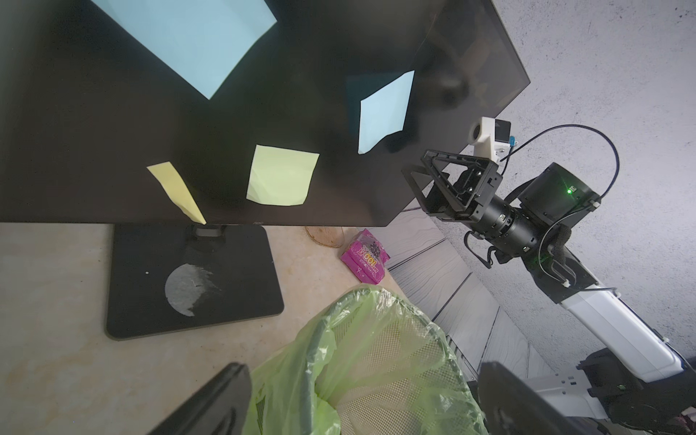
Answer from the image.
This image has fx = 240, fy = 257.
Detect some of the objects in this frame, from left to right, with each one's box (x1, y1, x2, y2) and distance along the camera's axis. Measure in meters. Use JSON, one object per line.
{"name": "black monitor", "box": [0, 0, 529, 339], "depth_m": 0.183}
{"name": "blue sticky note", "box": [92, 0, 276, 99], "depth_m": 0.171}
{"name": "yellow sticky note", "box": [147, 161, 206, 224], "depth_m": 0.250}
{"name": "green trash bag", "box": [243, 285, 487, 435], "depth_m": 0.366}
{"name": "yellow sticky note", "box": [246, 145, 319, 206], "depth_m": 0.301}
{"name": "brown round object", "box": [305, 226, 345, 248], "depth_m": 0.693}
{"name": "pink packet", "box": [341, 229, 390, 285], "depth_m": 0.684}
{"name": "blue sticky note", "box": [358, 71, 414, 154], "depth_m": 0.296}

